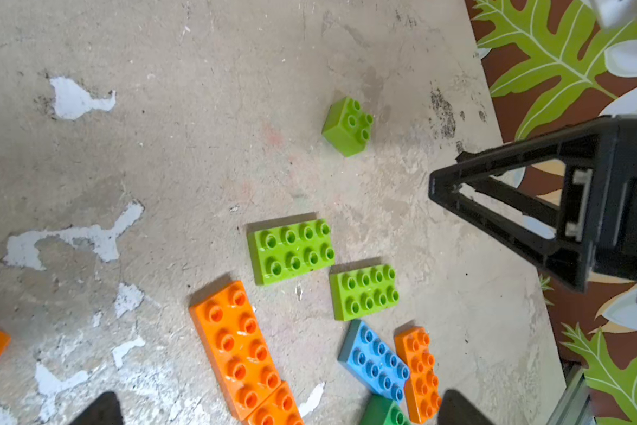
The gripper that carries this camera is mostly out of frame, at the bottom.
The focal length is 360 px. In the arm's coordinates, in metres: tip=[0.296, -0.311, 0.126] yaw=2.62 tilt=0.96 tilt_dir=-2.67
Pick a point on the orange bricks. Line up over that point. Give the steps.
Orange bricks: pixel (277, 403)
Where the gripper would land: (143, 371)
Offset right in the image ≈ 0.075 m
Offset up in the image ≈ -0.020 m
Image right, in the arm's axes = (cos(yaw), sin(yaw)) = (cos(2.62), sin(2.62)) = (-0.867, 0.498)
Image up, in the arm's axes = (-sin(yaw), cos(yaw)) = (-0.498, -0.867)
Move = offset right × image right + offset up × image up = 0.075 × (-0.867, 0.498) + (-0.020) × (-0.498, -0.867) = (-0.055, 0.055) m
Target = tip + move = (0.296, -0.311) + (-0.055, 0.055) = (0.241, -0.256) m
Length of the move = √((-0.055)² + 0.055²) = 0.078 m
Already lined up (within 0.02 m)? 0.078 ≥ 0.02, so no
